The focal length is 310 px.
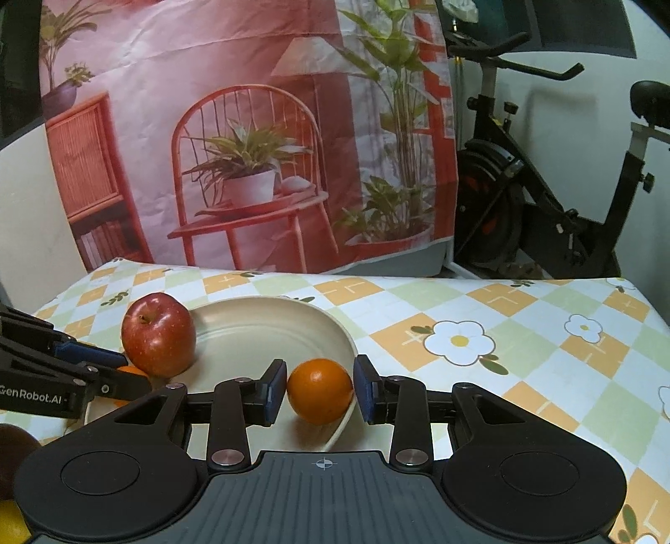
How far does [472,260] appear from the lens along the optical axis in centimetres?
116.1

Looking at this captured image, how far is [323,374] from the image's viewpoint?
133 millimetres

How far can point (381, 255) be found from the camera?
1.046 metres

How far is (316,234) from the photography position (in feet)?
3.038

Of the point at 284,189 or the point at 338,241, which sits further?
the point at 338,241

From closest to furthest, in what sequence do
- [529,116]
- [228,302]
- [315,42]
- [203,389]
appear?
1. [203,389]
2. [228,302]
3. [315,42]
4. [529,116]

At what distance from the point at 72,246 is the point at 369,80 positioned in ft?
3.225

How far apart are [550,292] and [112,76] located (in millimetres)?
968

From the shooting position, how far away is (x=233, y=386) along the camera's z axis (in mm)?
93

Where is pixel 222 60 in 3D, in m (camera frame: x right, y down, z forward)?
(-0.250, -0.593, 0.607)

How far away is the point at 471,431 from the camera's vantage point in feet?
0.208

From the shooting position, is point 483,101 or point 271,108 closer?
point 271,108

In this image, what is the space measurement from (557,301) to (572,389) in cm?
11.9

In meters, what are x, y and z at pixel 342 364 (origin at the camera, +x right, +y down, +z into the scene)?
(0.014, 0.046, 0.199)

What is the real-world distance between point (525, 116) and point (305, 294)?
4.180 feet

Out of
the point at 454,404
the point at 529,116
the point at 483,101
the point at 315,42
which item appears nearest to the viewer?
the point at 454,404

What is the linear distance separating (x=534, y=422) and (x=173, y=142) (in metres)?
0.846

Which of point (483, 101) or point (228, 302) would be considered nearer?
point (228, 302)

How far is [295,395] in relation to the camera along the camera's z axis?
13.3cm

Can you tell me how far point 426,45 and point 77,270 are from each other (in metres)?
1.301

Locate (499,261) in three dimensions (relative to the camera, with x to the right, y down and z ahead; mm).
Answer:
(682, -118, 1054)

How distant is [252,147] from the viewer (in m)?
0.747

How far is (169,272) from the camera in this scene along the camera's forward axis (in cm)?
43.6
